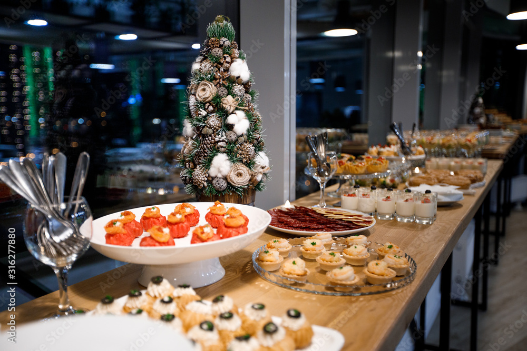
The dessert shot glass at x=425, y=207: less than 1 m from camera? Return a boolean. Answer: False
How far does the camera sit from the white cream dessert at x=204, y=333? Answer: Roughly 0.82 m
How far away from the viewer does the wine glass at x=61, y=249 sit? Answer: Roughly 0.93 m
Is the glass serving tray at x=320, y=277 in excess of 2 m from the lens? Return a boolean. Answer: False
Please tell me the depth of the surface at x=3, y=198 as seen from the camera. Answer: Roughly 1.20 m
